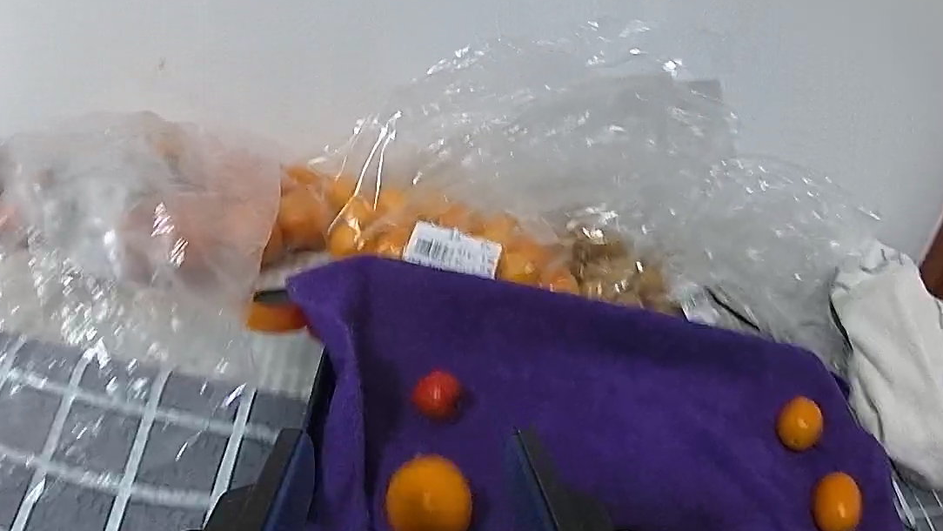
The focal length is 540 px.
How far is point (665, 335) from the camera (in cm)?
30.0
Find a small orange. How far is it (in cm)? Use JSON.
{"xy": [429, 494], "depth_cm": 18.8}
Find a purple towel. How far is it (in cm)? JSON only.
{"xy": [652, 411], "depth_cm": 28.0}
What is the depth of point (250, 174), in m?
0.31
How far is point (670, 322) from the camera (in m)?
0.30
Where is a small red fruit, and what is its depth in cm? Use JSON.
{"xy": [439, 392], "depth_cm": 24.0}
